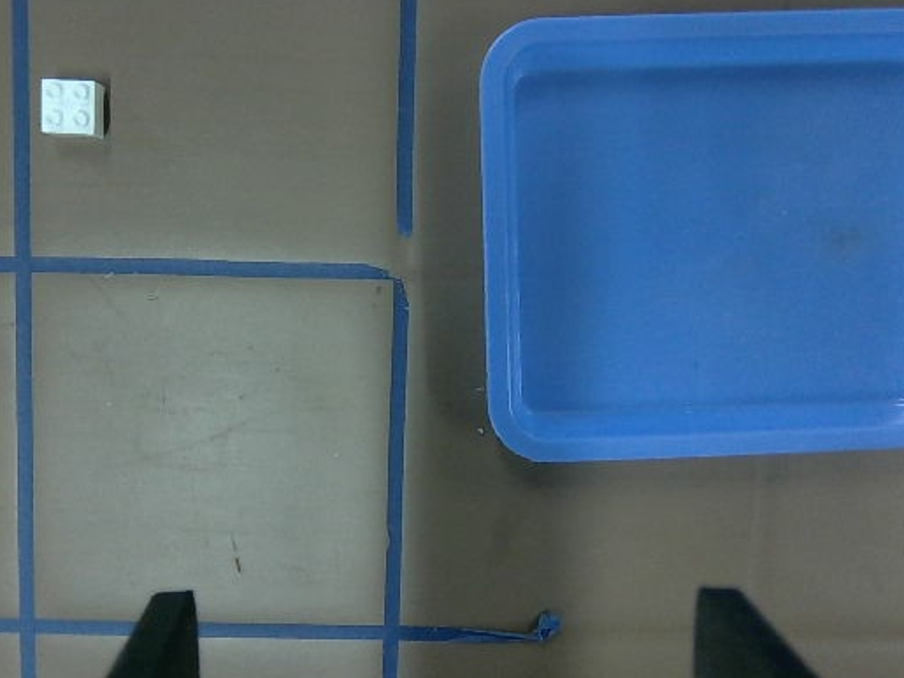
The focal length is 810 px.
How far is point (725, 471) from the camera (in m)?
0.532
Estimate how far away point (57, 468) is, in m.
0.530
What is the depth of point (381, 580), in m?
0.538
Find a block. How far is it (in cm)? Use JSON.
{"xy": [76, 108], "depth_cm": 49.6}
